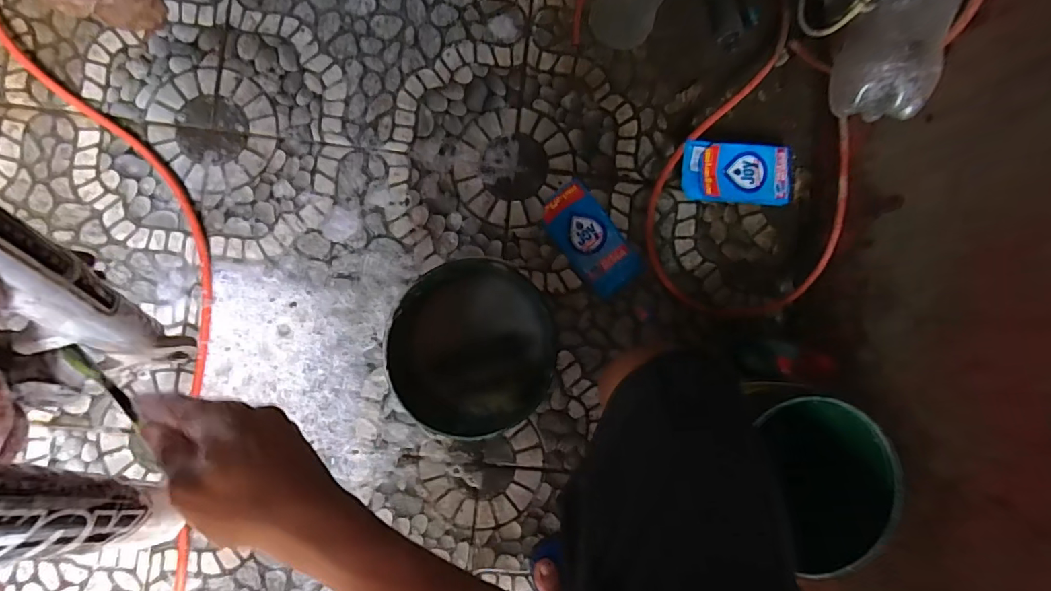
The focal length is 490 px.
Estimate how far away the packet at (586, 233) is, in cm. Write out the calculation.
Opposite edges: (554, 195), (623, 287)
Physical size ~ 16.0 cm
Size in pixels = sqrt((623 - 554)**2 + (287 - 195)**2) = 115 px
Distance from the camera = focal length * physical size / size in pixels = 490 * 16.0 / 115 = 68.2 cm
